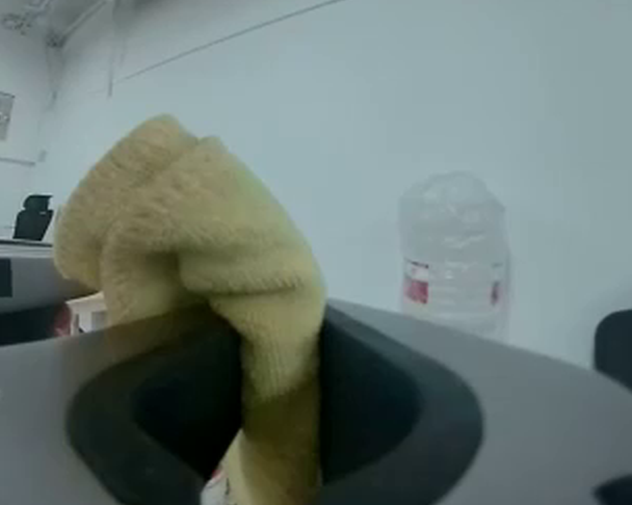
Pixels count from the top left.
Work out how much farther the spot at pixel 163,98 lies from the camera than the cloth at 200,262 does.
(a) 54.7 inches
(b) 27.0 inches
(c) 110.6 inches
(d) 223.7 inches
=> a
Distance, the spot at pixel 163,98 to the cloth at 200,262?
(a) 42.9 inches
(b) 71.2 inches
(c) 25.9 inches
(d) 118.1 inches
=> b
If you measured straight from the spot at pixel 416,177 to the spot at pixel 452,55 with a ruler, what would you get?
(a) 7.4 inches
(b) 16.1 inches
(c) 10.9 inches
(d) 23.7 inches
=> b
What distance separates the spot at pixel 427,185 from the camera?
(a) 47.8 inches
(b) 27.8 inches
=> b
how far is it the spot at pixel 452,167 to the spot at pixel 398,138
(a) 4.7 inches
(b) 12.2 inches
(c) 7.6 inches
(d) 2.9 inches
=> c
